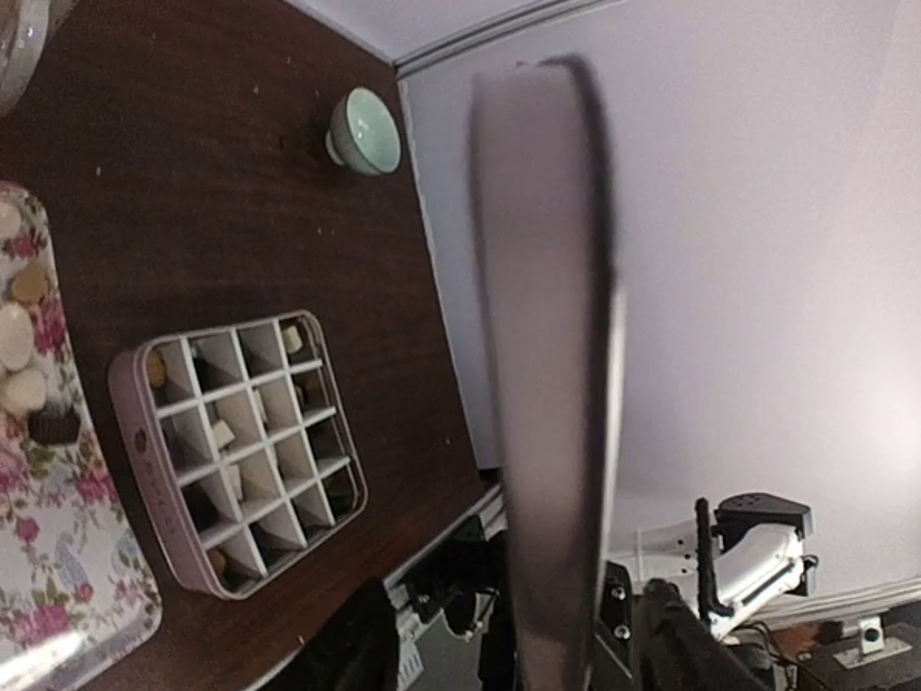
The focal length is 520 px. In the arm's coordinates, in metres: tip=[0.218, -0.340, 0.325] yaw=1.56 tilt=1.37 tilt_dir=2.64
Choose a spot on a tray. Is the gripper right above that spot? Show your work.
Tray: pixel (239, 442)
Where the gripper would land: (26, 546)
Gap right in the picture ≈ 0.121 m
Gap up in the picture ≈ 0.124 m
Picture right, in the arm's axes = (cos(yaw), sin(yaw)) = (cos(1.56), sin(1.56)) = (0.011, 1.000)
Picture up, in the arm's axes = (-sin(yaw), cos(yaw)) = (-1.000, 0.011)
Move = gap right × picture right + gap up × picture up = 0.121 × (0.011, 1.000) + 0.124 × (-1.000, 0.011) = (-0.123, 0.122) m
Goal = tip + move = (0.218, -0.340) + (-0.123, 0.122) = (0.095, -0.218) m
Length of the move = √((-0.123)² + 0.122²) = 0.173 m
Lined up (within 0.02 m)? 0.173 ≥ 0.02, so no
